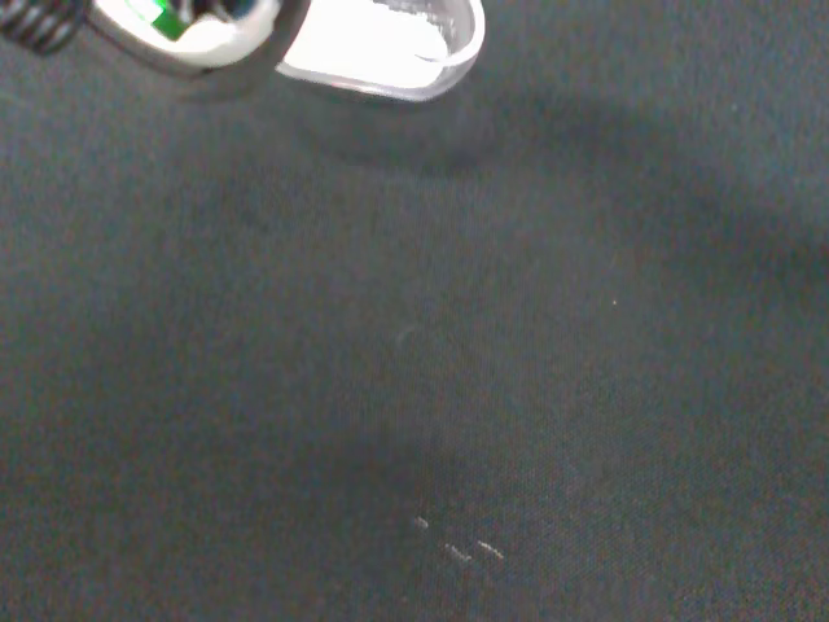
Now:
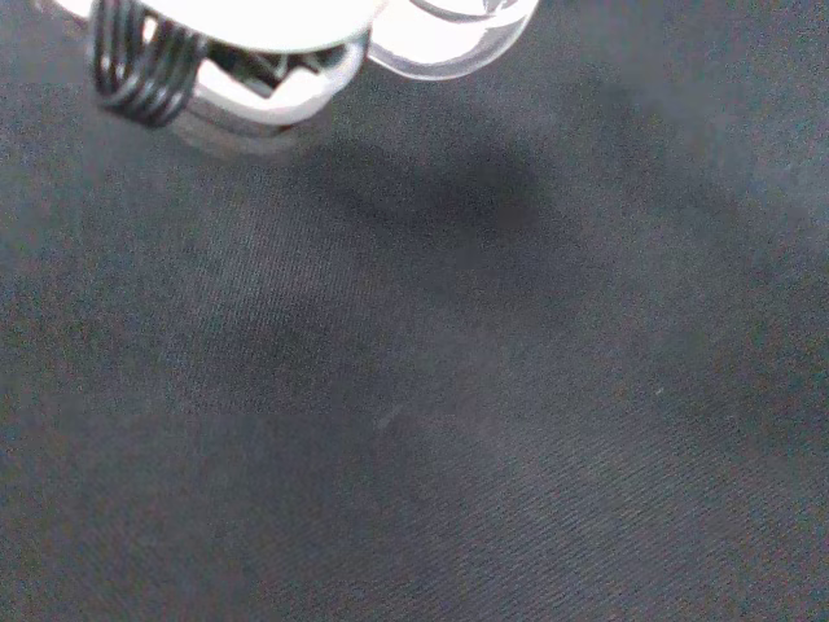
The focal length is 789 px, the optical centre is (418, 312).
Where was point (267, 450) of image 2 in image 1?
[318, 360]
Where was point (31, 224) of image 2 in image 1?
[127, 198]
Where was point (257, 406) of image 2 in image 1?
[308, 328]
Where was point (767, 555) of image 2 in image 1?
[696, 420]
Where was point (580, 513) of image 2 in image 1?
[552, 396]
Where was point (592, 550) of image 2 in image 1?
[561, 422]
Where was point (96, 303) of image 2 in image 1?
[183, 257]
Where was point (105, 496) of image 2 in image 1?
[206, 398]
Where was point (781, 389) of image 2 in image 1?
[717, 293]
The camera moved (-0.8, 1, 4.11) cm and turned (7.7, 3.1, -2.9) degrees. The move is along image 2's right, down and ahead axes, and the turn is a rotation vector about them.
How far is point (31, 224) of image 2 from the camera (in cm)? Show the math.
In image 1: (127, 198)
Lens distortion: small
With the camera's turn undone = (127, 198) rotated by (-7.7, -3.1, 2.9) degrees = (85, 288)
Shift in y = 288 - 224 = 64 px
Pixels from centre = 288 - 312 = -24 px
Depth = (focal length × move down - pixels from centre × move ahead) / shift = (789 × 1 - (-24) × 4.11) / 64 = (789 - (-98.64)) / 64 = 887.64 / 64 = 13.9 cm
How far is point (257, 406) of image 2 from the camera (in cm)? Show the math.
In image 1: (308, 328)
Lens distortion: small
With the camera's turn undone = (308, 328) rotated by (-7.7, -3.1, 2.9) degrees = (259, 429)
Shift in y = 429 - 406 = 23 px
Pixels from centre = 429 - 312 = 117 px
Depth = (focal length × move down - pixels from centre × move ahead) / shift = (789 × 1 - 117 × 4.11) / 23 = (789 - 480.87) / 23 = 308.13 / 23 = 13.4 cm
